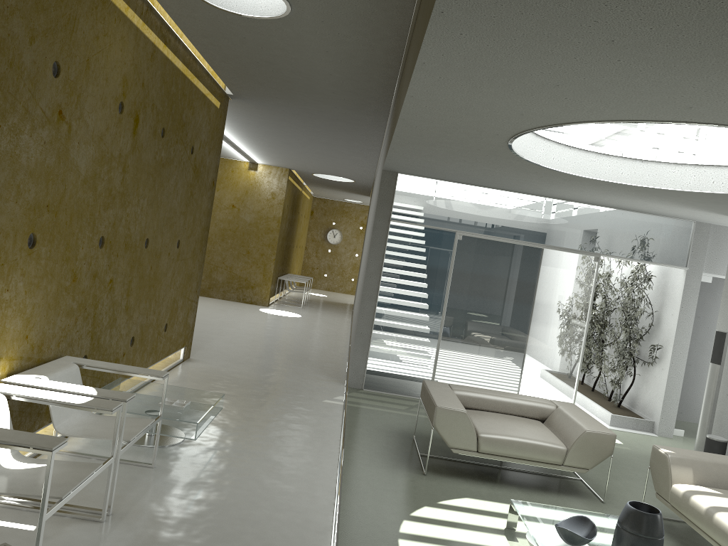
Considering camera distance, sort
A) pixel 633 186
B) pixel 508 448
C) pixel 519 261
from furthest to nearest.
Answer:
pixel 519 261 → pixel 633 186 → pixel 508 448

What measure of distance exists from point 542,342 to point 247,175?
912cm

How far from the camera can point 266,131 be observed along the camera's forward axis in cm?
993

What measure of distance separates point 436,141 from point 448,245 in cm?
256

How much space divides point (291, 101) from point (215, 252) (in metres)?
7.97

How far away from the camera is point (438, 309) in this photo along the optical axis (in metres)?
7.76

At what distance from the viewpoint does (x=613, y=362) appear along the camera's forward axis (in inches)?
337

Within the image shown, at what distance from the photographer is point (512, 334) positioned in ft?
25.4

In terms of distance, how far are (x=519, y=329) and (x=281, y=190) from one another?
8.45m

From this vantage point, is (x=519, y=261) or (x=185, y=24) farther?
(x=519, y=261)

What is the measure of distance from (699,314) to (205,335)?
6.93m

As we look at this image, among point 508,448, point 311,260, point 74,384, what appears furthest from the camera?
point 311,260

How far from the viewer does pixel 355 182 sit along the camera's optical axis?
1553 centimetres

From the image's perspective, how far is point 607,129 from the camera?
508 cm

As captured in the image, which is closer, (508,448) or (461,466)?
(508,448)

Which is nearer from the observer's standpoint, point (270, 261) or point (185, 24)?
point (185, 24)

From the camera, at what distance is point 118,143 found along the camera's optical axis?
15.4 feet

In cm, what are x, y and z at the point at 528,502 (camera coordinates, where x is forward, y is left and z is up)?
(424, -111, -155)

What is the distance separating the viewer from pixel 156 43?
513 centimetres

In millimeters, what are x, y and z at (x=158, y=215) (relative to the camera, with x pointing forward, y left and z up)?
(5880, 1913, 540)

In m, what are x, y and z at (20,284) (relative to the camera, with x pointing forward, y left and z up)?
(3.63, 1.97, -0.07)

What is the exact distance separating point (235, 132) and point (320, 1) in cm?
666

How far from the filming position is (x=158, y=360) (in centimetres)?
664
